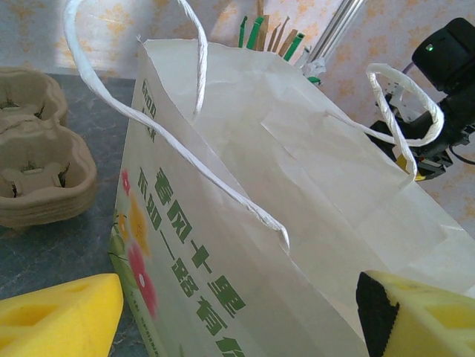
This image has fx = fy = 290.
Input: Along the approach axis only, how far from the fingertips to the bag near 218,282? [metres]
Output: About 0.036m along the axis.
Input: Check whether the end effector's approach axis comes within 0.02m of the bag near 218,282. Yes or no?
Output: No.
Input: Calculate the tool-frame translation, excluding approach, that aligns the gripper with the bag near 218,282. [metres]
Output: The gripper should go 0.009m to the left and 0.035m down.
